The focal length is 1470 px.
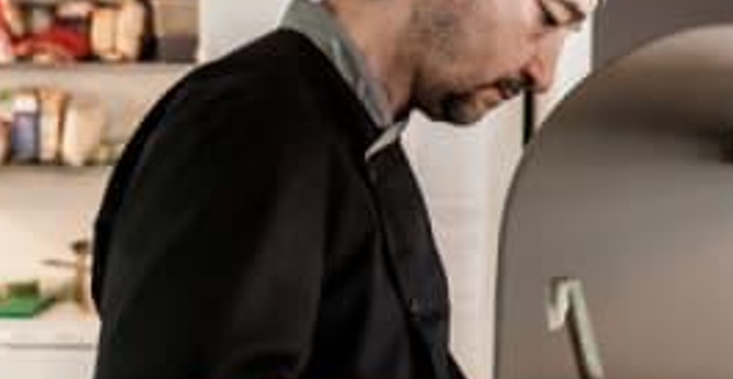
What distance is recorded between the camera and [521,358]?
229 centimetres

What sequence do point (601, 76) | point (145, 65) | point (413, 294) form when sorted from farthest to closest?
1. point (145, 65)
2. point (601, 76)
3. point (413, 294)

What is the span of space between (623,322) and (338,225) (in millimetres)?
956

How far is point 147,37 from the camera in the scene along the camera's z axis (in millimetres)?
4315

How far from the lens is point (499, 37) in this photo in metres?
1.49

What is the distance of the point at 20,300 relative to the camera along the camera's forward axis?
13.5 feet

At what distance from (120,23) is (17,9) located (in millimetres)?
361

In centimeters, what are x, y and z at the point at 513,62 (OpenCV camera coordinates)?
(15, -13, 151)

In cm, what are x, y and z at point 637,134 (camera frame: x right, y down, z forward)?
(40, -8, 214)

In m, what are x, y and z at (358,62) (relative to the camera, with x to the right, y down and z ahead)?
(-0.01, -0.13, 1.49)

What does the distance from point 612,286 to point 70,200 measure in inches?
105

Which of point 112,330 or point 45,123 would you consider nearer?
point 112,330

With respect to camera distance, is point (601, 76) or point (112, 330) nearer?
point (112, 330)

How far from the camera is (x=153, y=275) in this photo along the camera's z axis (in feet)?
3.92

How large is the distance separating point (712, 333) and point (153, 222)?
119 cm

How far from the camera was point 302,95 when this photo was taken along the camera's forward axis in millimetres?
1333

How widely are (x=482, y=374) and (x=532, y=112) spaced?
64 cm

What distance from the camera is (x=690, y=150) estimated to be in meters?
2.13

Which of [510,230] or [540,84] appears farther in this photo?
[510,230]

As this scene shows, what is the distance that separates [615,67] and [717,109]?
16cm

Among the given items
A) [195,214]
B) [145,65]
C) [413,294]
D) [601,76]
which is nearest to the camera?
[195,214]

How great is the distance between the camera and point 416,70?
1514mm

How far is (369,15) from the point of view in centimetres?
151
